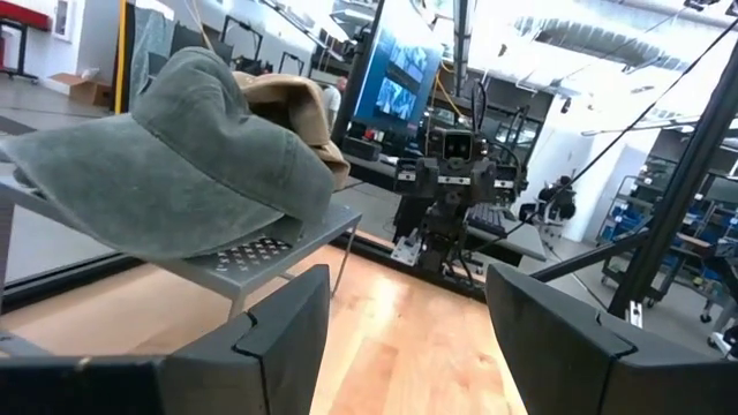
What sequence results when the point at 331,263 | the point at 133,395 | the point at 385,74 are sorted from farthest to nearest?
1. the point at 385,74
2. the point at 331,263
3. the point at 133,395

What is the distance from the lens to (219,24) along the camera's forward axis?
455.3cm

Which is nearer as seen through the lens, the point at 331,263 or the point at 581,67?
the point at 331,263

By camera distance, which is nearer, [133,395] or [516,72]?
[133,395]

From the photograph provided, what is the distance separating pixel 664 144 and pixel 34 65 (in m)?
8.026

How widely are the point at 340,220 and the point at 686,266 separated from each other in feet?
19.117

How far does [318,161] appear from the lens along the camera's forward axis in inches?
12.87

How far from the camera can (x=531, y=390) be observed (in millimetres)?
82

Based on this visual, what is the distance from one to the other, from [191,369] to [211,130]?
25.3 centimetres

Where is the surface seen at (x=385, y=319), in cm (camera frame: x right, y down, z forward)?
(2.0, 15.9, 54.5)

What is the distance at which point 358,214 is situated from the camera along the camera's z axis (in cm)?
53.8

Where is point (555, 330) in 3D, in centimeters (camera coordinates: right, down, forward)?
(3.6, 2.3, 7.2)

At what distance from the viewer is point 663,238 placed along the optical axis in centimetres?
66.0

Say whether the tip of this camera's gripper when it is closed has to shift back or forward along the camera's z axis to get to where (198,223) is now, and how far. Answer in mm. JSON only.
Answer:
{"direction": "forward", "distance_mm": 142}

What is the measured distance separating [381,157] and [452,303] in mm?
859

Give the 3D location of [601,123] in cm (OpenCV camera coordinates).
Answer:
(305.8, -116.4, 493.2)

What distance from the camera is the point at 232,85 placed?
0.330 meters

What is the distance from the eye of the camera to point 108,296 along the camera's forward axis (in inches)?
15.82

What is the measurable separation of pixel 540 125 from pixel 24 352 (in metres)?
5.522

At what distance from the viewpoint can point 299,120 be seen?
39.4cm

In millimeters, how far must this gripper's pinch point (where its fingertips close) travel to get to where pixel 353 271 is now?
587

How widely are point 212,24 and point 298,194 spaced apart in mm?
5155

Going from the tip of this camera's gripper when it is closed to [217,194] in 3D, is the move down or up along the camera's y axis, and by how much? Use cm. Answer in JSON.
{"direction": "up", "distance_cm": 3.1}

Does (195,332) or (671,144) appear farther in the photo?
(671,144)

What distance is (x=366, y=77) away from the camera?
3.777 feet

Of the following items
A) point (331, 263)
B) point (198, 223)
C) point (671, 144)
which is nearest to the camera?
point (198, 223)

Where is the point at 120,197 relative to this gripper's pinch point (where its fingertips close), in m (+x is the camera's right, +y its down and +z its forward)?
(-0.162, -0.027, 0.113)
